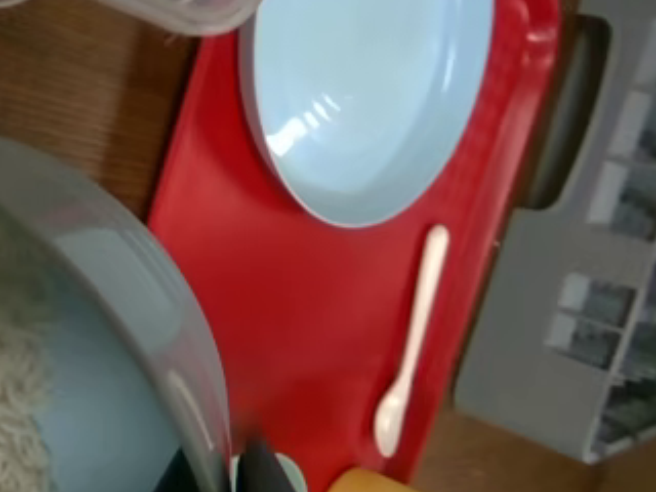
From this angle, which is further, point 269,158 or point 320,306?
point 320,306

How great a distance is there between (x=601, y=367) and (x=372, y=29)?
302 mm

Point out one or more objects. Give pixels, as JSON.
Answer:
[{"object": "bowl", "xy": [87, 273]}]

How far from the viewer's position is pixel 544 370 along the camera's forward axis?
51.6 cm

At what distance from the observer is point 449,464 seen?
0.586 meters

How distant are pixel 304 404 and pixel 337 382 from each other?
28mm

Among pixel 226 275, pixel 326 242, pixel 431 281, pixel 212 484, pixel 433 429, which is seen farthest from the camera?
pixel 433 429

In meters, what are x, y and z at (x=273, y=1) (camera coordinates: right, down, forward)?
(-0.024, -0.104, 0.280)

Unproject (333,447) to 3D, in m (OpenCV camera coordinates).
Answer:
(0.002, 0.128, 0.427)

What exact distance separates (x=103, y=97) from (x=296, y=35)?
0.099 metres

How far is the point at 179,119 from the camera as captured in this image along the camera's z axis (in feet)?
0.860

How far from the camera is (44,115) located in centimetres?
22.1

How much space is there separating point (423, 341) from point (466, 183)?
112 mm

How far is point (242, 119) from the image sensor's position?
291mm

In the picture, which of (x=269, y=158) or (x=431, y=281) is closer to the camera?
(x=269, y=158)

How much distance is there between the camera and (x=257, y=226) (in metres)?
0.318

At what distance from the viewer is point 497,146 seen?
1.570ft

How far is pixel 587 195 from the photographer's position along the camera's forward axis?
20.05 inches
